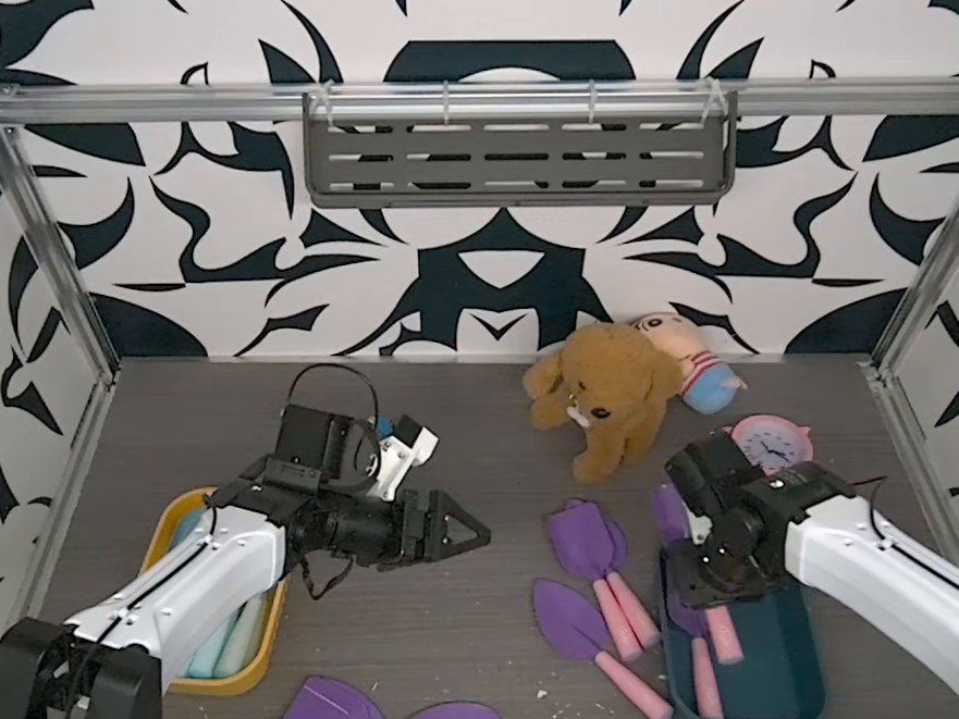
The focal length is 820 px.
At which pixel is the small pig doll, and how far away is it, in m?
(711, 385), 1.119 m
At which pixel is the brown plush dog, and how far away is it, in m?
(612, 385), 0.970 m
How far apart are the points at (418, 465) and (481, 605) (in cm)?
24.3
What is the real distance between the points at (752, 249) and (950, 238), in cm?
25.0
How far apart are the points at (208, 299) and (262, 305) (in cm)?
7.7
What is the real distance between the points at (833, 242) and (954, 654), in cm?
78.0
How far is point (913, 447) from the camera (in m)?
1.20
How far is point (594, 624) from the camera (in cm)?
95.8
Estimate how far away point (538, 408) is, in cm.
114.7
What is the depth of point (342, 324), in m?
1.23
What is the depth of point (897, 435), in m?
1.18
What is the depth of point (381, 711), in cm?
89.2
